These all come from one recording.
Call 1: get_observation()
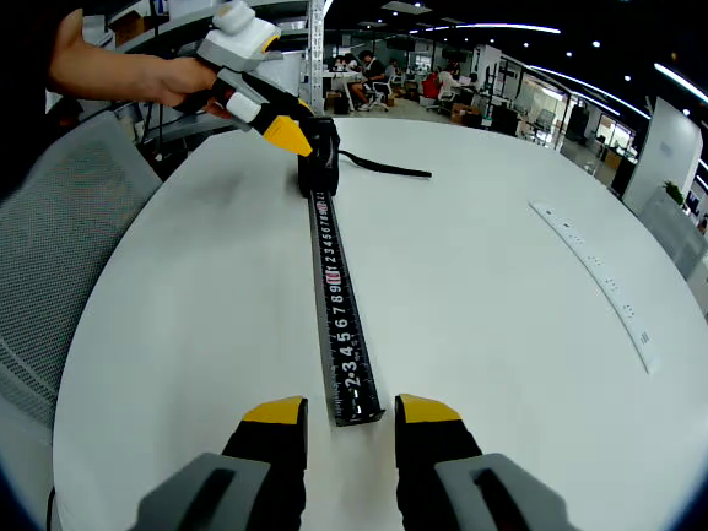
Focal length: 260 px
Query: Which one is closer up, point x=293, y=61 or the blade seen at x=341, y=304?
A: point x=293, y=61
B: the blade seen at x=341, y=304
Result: B
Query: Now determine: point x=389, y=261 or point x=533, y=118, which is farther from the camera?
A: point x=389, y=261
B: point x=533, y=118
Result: B
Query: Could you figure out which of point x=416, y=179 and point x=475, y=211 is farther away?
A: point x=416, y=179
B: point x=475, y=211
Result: A
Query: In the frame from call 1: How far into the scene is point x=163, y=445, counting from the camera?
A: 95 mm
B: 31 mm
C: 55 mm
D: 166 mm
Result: A
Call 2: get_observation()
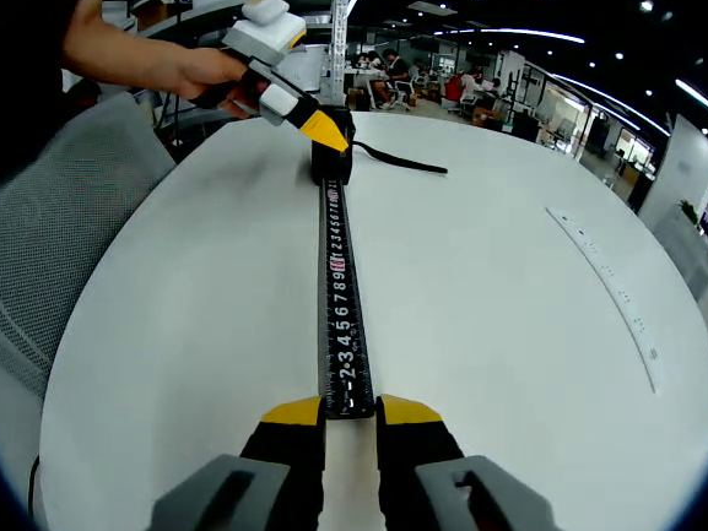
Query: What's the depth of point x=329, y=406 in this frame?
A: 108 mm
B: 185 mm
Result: A
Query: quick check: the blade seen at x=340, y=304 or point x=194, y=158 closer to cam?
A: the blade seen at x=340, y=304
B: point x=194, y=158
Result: A
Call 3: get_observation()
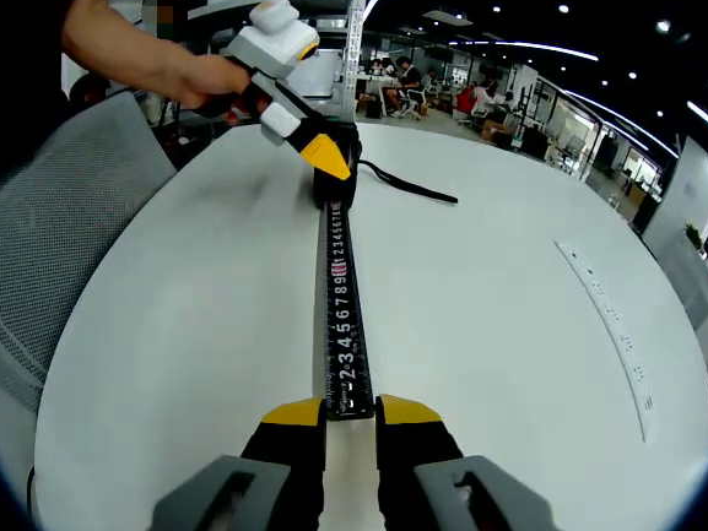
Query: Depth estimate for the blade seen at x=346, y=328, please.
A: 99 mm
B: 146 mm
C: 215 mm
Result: B
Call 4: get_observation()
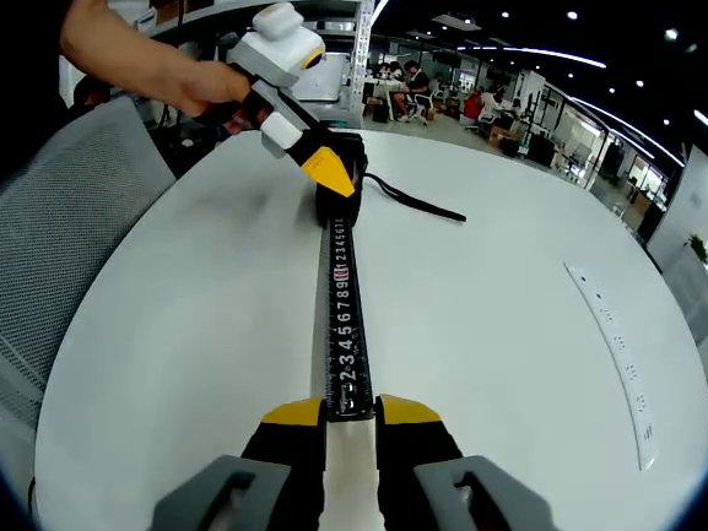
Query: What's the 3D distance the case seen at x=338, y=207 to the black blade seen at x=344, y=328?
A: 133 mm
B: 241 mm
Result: A
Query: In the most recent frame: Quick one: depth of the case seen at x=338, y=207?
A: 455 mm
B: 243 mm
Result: B
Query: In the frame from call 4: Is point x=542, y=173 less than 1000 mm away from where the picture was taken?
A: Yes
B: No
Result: A
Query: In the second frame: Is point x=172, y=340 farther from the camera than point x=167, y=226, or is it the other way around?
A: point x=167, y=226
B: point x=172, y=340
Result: A
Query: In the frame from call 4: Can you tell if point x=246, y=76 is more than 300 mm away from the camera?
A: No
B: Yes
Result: A
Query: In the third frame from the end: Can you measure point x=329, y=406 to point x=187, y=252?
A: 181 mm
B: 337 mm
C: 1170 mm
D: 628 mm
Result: A
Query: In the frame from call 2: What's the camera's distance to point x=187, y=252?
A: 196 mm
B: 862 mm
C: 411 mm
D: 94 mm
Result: A
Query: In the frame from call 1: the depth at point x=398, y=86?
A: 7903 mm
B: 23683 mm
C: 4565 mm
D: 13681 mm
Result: C
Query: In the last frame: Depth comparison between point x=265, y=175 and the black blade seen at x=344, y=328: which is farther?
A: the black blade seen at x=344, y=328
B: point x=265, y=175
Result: B
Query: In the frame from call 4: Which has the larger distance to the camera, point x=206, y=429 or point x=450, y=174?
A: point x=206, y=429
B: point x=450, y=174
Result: B
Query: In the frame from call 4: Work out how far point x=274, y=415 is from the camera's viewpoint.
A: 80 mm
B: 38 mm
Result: A
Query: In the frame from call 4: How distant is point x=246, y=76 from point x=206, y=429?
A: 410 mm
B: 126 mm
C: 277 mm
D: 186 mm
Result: C
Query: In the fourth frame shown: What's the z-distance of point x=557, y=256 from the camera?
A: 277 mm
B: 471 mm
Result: A
